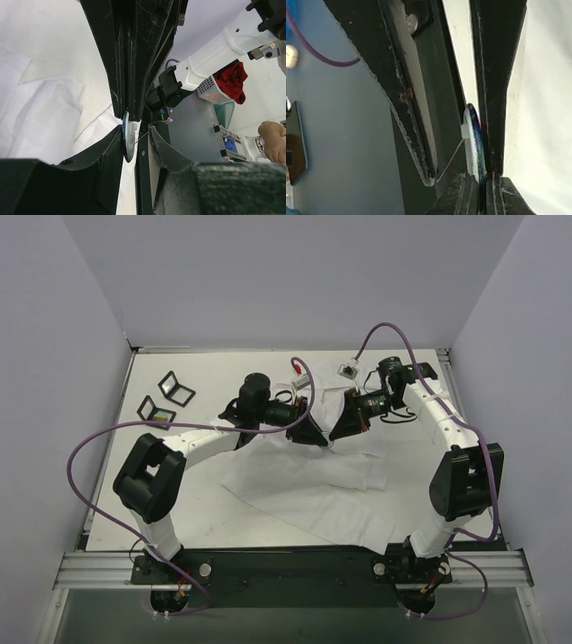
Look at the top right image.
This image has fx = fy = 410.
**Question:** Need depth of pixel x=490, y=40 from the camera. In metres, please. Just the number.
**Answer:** 0.127

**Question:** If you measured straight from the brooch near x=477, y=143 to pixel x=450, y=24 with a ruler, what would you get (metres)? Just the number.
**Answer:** 0.402

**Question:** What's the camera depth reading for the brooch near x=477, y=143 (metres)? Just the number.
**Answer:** 0.145

